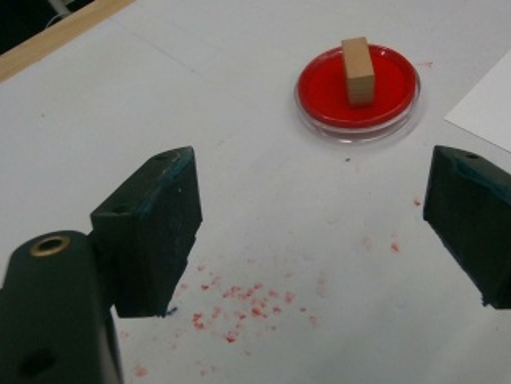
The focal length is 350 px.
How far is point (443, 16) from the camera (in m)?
0.267
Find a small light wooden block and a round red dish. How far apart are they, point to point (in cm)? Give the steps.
Small light wooden block: pixel (360, 76), depth ≈ 19.4 cm
Round red dish: pixel (320, 90), depth ≈ 22.6 cm
Offset in the image plane ≈ 2.0 cm
Depth offset = 22.6 - 19.4 = 3.2 cm
Total distance = sqrt(offset in the image plane^2 + depth offset^2) = sqrt(2.0^2 + 3.2^2) = 3.8 cm
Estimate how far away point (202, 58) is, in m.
0.288
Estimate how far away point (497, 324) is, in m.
0.150
